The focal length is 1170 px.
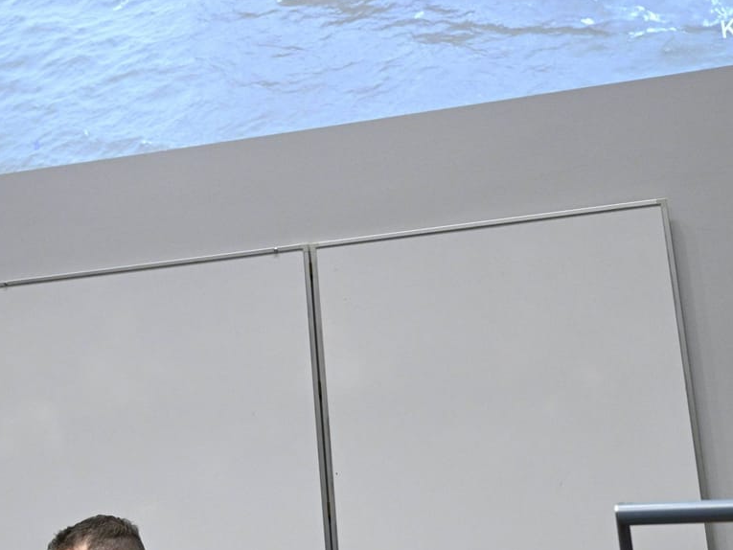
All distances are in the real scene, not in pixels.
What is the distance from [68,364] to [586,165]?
5.22 feet

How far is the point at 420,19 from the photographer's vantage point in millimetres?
3454

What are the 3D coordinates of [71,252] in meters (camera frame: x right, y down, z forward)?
(-0.91, -0.07, 3.53)

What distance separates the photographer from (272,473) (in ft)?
10.5

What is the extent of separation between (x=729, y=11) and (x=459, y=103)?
742 millimetres

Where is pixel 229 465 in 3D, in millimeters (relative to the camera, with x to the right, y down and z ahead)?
(-385, 533, 3233)

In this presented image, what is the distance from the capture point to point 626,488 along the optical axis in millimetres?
2991

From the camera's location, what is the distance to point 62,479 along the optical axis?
131 inches

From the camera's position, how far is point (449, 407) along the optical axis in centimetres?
314

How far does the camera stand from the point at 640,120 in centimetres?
325

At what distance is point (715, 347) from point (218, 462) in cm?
135

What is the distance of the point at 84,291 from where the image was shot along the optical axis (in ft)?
11.3

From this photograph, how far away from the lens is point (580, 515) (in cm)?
301

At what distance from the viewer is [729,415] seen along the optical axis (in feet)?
9.94

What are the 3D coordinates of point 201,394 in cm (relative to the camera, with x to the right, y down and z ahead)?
(-47, 34, 329)

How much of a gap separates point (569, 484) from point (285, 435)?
0.77m

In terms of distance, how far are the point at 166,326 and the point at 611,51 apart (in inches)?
57.7

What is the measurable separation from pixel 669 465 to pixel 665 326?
0.35 meters
